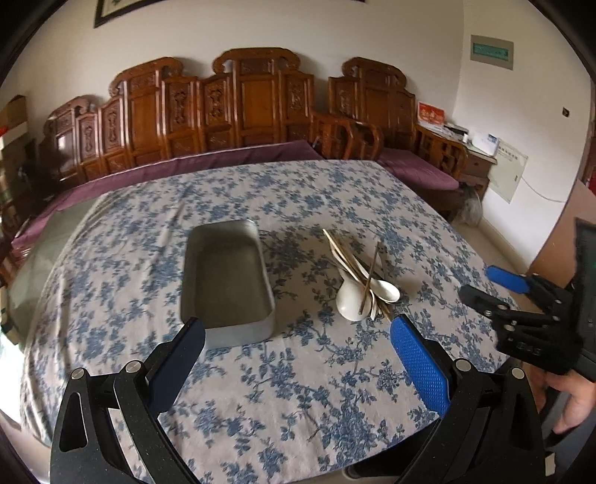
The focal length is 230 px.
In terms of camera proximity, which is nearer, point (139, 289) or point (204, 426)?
point (204, 426)

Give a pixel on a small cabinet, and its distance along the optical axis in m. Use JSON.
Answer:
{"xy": [481, 156], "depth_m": 1.135}

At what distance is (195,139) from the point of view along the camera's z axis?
1.129 metres

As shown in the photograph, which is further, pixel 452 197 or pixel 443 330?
pixel 452 197

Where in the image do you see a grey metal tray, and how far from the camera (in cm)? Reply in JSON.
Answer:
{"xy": [227, 283], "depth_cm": 35.5}

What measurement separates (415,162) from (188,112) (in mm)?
1382

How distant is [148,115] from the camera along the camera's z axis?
0.963m

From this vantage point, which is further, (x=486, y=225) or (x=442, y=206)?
(x=486, y=225)

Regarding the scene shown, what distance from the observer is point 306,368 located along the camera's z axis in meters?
0.262

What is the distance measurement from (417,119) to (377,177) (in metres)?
1.191

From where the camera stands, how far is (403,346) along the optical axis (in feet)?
0.319

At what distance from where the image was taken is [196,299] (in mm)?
325

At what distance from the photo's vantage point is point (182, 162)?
105.2 cm

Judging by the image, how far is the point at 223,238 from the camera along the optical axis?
40.5 cm

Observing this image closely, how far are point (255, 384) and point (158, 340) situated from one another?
0.506 ft

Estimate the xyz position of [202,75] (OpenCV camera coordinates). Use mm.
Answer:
(-571, -1062, 972)

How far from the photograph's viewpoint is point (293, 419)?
212 millimetres

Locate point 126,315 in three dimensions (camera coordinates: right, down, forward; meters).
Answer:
(-0.281, 0.101, 0.288)

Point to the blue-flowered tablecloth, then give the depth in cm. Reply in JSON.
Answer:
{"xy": [261, 391], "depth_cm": 23.6}

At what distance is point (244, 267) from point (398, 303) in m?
0.265
